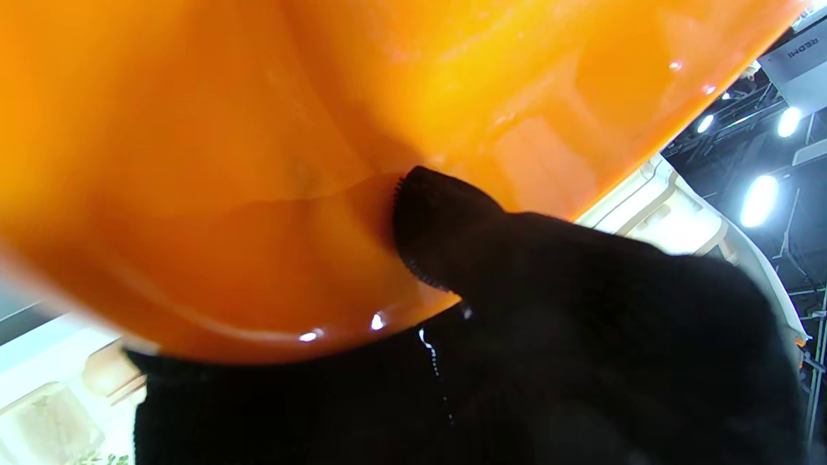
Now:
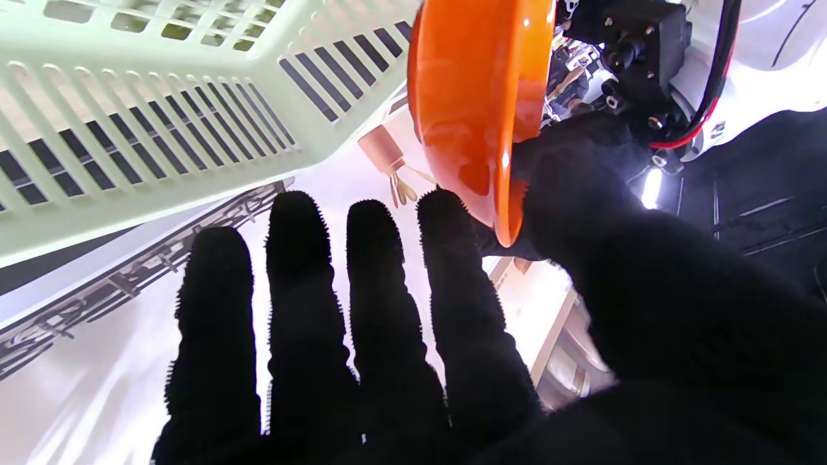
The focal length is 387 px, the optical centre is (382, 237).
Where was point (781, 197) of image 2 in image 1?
out of view
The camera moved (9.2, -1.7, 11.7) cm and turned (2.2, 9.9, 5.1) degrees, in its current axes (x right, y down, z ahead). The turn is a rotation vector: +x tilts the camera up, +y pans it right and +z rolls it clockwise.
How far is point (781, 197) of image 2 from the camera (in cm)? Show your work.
Same point in image 1: out of view, so can't triangulate
Depth by eye ≈ 282.5 cm
